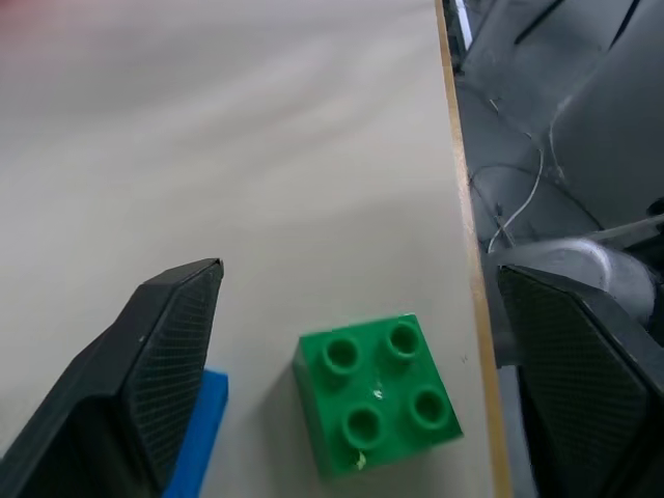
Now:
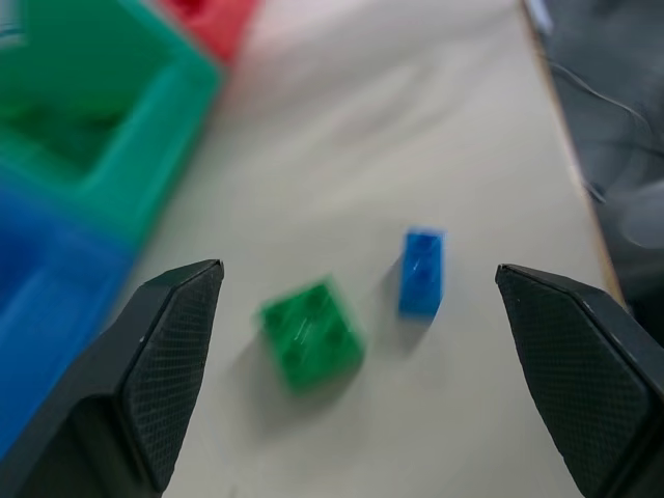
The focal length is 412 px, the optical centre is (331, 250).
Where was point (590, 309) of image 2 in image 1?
on the gripper
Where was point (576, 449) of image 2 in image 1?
on the gripper
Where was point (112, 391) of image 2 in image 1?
on the gripper
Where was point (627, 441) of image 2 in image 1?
on the gripper
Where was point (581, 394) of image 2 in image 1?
on the gripper
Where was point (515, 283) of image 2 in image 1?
on the gripper
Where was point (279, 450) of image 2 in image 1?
out of view
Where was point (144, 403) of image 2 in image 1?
on the gripper
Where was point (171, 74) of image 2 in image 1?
out of view
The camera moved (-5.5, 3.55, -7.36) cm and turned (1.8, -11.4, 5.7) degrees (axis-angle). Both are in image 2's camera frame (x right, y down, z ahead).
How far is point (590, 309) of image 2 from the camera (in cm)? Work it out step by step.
In image 1: it moves with the camera, so can't triangulate
Estimated depth ≈ 7.1 cm
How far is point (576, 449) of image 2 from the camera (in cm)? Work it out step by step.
In image 1: it moves with the camera, so can't triangulate
Estimated depth ≈ 7.0 cm
